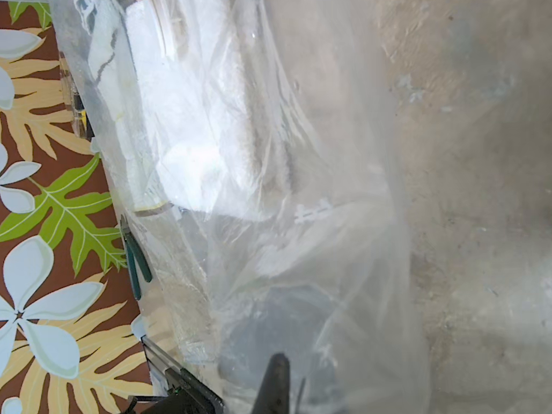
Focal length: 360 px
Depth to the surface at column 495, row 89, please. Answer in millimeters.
112 mm
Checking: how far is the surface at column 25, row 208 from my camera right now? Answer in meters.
0.735 m
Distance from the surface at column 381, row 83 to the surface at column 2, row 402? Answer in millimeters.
833 mm
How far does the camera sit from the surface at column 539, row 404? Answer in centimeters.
13.0 cm
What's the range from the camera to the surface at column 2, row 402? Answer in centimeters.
69.2 cm
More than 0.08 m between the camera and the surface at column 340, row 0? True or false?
True
